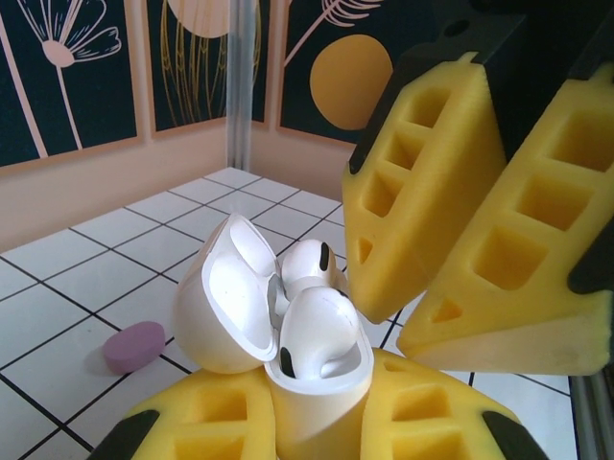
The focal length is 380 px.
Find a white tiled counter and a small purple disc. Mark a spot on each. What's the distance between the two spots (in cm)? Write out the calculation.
White tiled counter: at (86, 287), depth ≈ 47.1 cm
Small purple disc: at (134, 347), depth ≈ 37.0 cm
Difference in the image plane ≈ 11.4 cm
Depth difference = 47.1 - 37.0 = 10.1 cm
Straight-line distance = √(difference in the image plane² + depth difference²) = √(11.4² + 10.1²) = 15.2 cm
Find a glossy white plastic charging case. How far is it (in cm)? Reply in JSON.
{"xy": [230, 307], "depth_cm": 6.9}
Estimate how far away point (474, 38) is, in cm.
9.0
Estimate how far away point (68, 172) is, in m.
0.574
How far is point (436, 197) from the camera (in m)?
0.090
